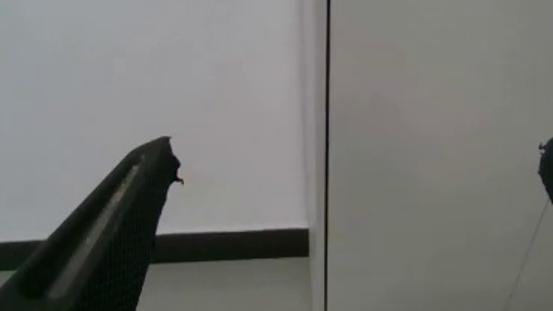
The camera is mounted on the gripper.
range to the spot at pixel (26, 100) (m): 0.655
range to the spot at pixel (371, 204) (m): 0.453
range to the spot at pixel (48, 151) (m): 0.697
range to the spot at pixel (307, 254) (m): 0.806
